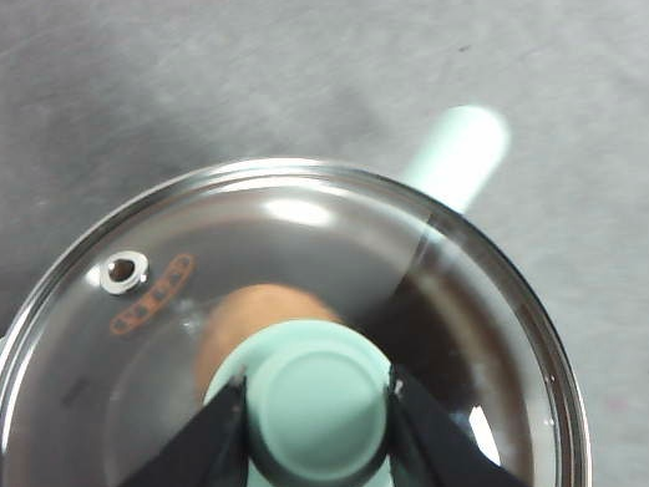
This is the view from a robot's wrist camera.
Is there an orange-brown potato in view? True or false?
true
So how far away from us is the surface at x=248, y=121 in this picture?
0.356 meters
